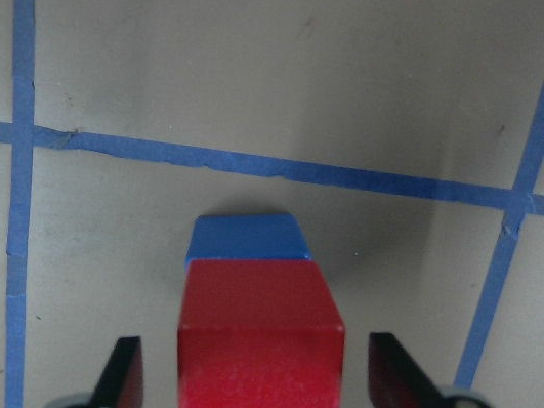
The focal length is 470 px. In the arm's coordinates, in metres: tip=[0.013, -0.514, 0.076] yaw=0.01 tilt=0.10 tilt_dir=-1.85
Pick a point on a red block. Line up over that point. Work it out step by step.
Red block: pixel (262, 347)
Where the gripper would land: (254, 357)
Offset right in the picture ≈ 0.001 m
Offset up in the picture ≈ 0.015 m
Picture right, in the arm's axes = (cos(yaw), sin(yaw)) = (cos(0.01), sin(0.01)) = (1.000, 0.010)
Picture up, in the arm's axes = (-sin(yaw), cos(yaw)) = (-0.010, 1.000)
Move = offset right × picture right + offset up × picture up = 0.001 × (1.000, 0.010) + 0.015 × (-0.010, 1.000) = (0.001, 0.015) m
New position = tip + move = (0.013, -0.514) + (0.001, 0.015) = (0.014, -0.499) m
Distance to move = √(0.001² + 0.015²) = 0.015 m
Lined up to begin with (within 0.02 m)? 0.015 < 0.02, so yes
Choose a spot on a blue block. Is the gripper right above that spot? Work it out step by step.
Blue block: pixel (247, 239)
Where the gripper would land: (254, 357)
Offset right in the picture ≈ -0.001 m
Offset up in the picture ≈ 0.026 m
Picture right, in the arm's axes = (cos(yaw), sin(yaw)) = (cos(0.01), sin(0.01)) = (1.000, 0.010)
Picture up, in the arm's axes = (-sin(yaw), cos(yaw)) = (-0.010, 1.000)
Move = offset right × picture right + offset up × picture up = -0.001 × (1.000, 0.010) + 0.026 × (-0.010, 1.000) = (-0.001, 0.026) m
New position = tip + move = (0.013, -0.514) + (-0.001, 0.026) = (0.012, -0.488) m
Distance to move = √((-0.001)² + 0.026²) = 0.026 m
Lined up (within 0.02 m)? 0.026 ≥ 0.02, so no
